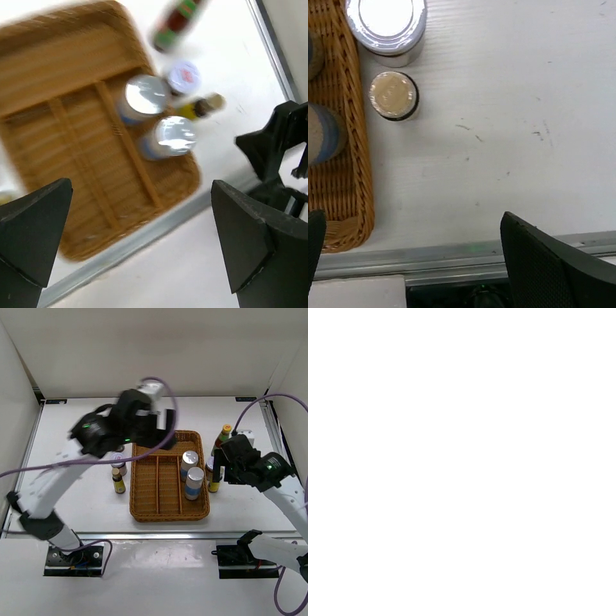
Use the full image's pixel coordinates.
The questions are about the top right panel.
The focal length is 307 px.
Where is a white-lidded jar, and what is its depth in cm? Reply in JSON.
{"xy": [384, 16], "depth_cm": 22.8}
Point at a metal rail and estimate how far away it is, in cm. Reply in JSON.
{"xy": [486, 254], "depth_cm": 38.7}
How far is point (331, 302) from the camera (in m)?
0.388
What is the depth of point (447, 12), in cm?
31.4
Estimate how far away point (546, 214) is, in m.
0.374
